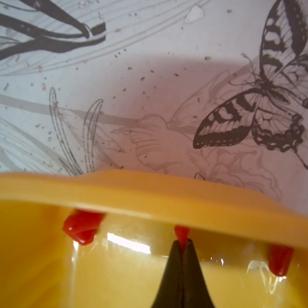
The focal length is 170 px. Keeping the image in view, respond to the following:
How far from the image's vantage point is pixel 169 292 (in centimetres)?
6.3

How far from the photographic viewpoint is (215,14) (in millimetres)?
90

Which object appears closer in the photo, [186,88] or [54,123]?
[186,88]

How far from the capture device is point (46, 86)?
0.386ft

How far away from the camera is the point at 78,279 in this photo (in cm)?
12.5

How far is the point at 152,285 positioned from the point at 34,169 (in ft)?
0.34

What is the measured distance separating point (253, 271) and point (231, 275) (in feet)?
0.04

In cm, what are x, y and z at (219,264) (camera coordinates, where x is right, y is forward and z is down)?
(4.0, 10.2, 6.3)

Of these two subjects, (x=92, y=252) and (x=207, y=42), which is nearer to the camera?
(x=207, y=42)

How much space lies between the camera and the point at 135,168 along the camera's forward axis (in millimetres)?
110

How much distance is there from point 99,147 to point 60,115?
0.098ft

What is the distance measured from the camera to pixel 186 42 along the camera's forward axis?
0.10 m

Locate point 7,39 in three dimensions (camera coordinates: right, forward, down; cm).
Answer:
(-8.7, 12.0, -6.4)

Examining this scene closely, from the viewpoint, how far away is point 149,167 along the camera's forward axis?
108mm

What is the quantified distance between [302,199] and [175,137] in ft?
0.27

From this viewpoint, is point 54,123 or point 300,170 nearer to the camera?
point 300,170

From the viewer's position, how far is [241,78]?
3.55 inches

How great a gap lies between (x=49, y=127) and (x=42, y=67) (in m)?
0.03

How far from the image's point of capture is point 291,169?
8.9cm

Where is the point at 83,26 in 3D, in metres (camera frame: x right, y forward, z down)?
(-0.040, 0.108, -0.069)

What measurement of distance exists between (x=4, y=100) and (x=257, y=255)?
179 millimetres
